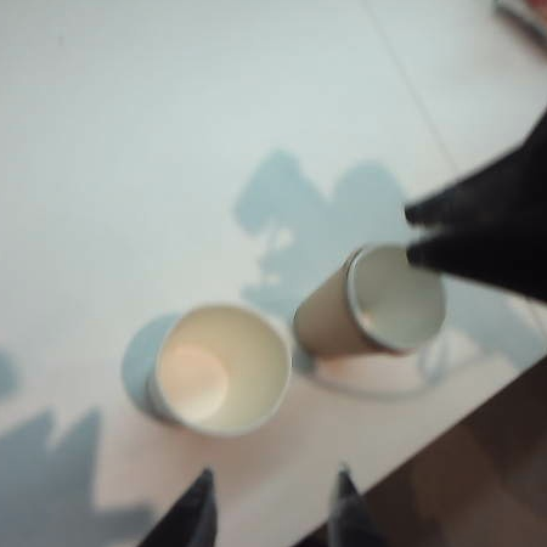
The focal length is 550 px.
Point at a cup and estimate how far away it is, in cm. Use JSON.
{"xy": [382, 305], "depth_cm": 39.4}
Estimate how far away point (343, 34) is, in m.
0.54
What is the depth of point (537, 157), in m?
0.23
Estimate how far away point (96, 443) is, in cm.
33.4
